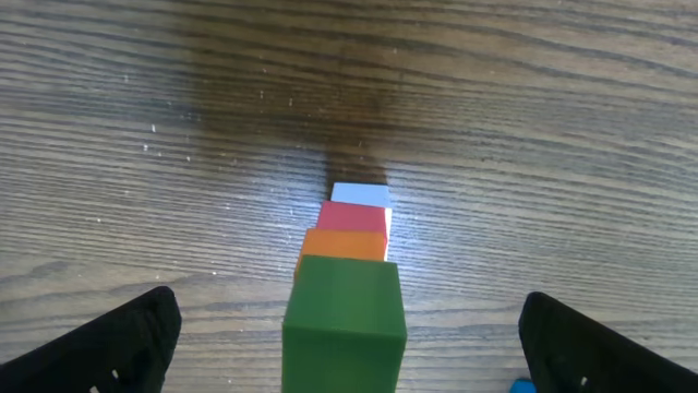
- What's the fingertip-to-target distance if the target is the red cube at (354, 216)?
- around 0.042 m
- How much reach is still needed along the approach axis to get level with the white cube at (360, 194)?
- around 0.071 m
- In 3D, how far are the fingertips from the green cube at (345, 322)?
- around 0.022 m
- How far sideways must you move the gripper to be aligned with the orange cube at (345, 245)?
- left: 0.003 m
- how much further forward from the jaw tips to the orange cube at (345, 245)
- around 0.022 m
